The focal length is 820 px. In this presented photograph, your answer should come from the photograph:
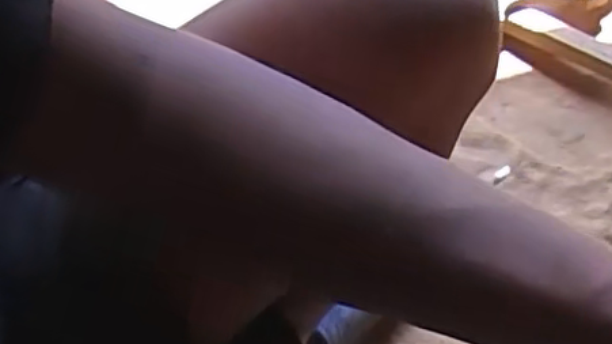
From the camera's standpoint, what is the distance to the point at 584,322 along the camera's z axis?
249mm

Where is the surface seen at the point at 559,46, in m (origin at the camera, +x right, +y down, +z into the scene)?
(0.268, -0.132, 0.837)

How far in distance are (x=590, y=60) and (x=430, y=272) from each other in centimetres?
62.1

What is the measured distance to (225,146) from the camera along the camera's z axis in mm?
292

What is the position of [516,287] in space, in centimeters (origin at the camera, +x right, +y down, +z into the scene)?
(6.9, 3.8, 26.0)

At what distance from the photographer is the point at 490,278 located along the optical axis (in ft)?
0.86

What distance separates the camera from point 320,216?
0.942 feet

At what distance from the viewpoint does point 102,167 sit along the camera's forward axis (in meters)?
0.30

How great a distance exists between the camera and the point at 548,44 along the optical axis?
84.3 centimetres

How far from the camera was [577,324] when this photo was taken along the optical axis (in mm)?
252

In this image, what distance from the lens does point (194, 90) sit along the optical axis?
11.79 inches

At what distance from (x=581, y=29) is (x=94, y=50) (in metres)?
0.68

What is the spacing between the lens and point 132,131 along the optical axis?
290mm

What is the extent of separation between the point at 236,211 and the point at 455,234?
7.8 cm

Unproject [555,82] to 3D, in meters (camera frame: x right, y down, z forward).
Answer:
(0.267, -0.096, 0.847)
